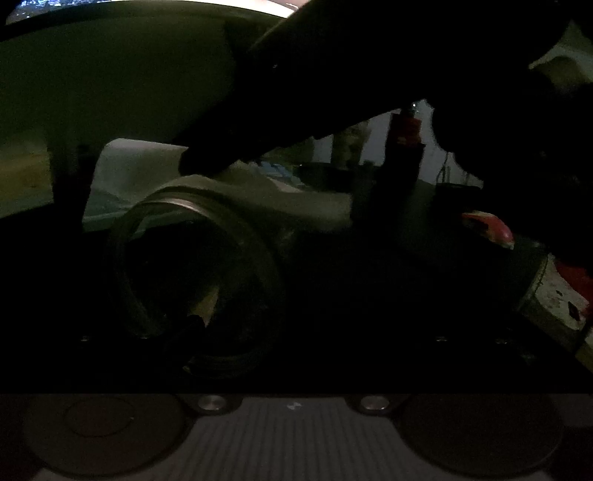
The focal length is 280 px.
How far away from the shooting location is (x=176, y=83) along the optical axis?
0.456 meters

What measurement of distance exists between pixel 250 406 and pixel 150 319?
0.102 metres

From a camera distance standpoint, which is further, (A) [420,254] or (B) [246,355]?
(A) [420,254]

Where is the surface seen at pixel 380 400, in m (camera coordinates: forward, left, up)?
(0.064, -0.021, -0.038)

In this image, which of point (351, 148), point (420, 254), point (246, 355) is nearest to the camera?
point (246, 355)

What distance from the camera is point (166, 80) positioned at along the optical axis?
44.2cm

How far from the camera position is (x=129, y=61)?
0.374 m

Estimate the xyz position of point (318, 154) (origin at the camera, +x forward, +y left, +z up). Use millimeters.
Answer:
(749, -51, 281)

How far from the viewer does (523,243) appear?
492mm

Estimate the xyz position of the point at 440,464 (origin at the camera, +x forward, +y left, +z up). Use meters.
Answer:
(0.039, -0.028, -0.041)

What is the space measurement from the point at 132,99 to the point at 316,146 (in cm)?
49.0

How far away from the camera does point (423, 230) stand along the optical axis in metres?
0.432

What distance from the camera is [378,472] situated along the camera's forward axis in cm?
4.0

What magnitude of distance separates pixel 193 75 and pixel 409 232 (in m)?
0.522

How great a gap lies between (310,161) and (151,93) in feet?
1.448

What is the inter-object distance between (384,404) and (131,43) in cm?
64.6

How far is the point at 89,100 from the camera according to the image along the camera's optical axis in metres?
0.365

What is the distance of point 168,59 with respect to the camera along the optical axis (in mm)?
420

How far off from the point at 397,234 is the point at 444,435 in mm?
376

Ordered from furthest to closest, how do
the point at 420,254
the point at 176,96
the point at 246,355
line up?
the point at 176,96, the point at 420,254, the point at 246,355

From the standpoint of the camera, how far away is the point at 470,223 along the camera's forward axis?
1.622ft

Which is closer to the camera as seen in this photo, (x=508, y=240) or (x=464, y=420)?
(x=464, y=420)

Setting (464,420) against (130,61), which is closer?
(464,420)
